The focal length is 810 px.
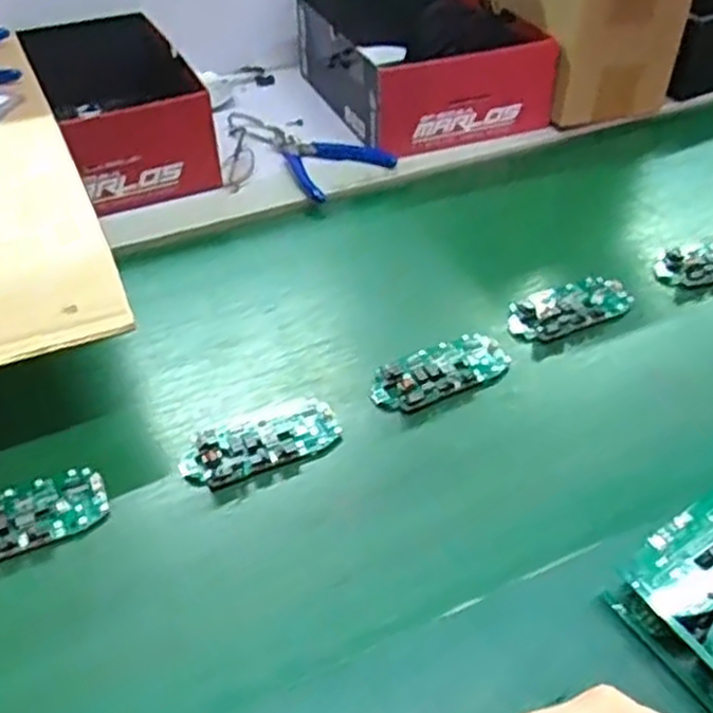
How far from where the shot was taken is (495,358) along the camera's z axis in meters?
0.56

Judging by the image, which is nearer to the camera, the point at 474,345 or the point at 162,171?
the point at 474,345

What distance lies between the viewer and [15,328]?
1.582ft

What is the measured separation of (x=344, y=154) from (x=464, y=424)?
0.33 metres

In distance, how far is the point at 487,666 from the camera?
40.7 cm

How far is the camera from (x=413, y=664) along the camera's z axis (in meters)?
0.41

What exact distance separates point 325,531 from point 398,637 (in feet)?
0.25

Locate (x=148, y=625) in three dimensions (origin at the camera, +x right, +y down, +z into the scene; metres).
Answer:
(-0.109, 0.141, 0.428)

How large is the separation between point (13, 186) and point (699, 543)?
0.48m

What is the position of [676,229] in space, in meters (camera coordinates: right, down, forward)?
(0.282, -0.112, 0.711)

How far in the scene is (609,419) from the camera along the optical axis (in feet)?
1.81

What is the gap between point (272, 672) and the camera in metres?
0.41

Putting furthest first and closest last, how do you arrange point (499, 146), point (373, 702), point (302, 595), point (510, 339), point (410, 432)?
1. point (499, 146)
2. point (510, 339)
3. point (410, 432)
4. point (302, 595)
5. point (373, 702)

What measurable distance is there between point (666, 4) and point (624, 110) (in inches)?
4.32

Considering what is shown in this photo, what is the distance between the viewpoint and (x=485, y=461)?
19.99 inches

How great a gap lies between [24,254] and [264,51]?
0.50 metres

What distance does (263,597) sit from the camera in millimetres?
435

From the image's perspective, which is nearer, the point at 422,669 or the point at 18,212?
the point at 422,669

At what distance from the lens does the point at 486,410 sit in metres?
0.54

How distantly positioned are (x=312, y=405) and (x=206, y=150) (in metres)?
0.29

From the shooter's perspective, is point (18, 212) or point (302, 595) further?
point (18, 212)

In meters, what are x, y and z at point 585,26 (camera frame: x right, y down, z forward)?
(0.207, -0.298, 0.726)

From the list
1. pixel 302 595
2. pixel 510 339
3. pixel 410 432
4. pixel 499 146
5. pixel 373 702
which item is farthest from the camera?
pixel 499 146
